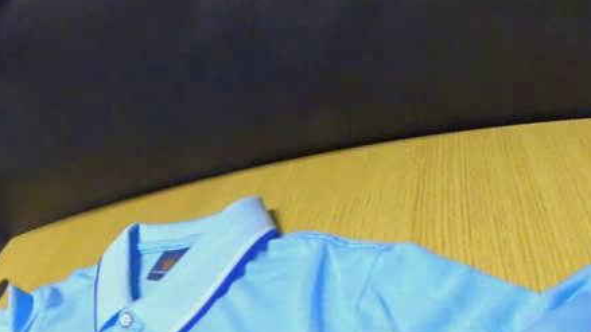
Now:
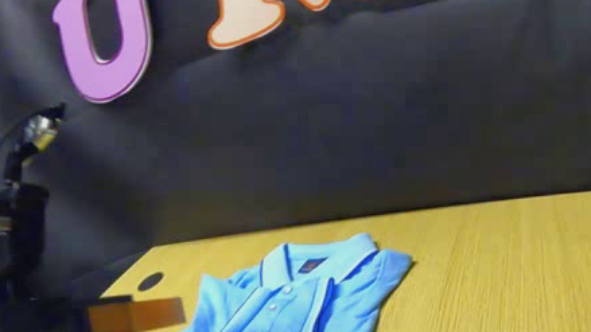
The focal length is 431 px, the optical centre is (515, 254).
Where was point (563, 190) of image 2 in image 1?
[582, 116]
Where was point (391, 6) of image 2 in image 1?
out of view
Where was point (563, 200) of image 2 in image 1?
[590, 132]
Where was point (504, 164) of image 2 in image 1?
[492, 71]
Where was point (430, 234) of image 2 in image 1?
[368, 193]
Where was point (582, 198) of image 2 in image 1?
out of view
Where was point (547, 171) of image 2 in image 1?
[561, 84]
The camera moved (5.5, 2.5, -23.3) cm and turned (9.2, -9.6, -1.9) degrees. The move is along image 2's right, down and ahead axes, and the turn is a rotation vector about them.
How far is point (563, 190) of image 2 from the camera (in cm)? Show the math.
Match in image 1: (582, 116)
Lens distortion: too large to triangulate
Depth by eye: about 59.0 cm
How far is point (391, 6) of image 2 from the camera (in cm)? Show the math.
Match in image 1: out of view, so can't triangulate
Depth by eye: about 42.7 cm
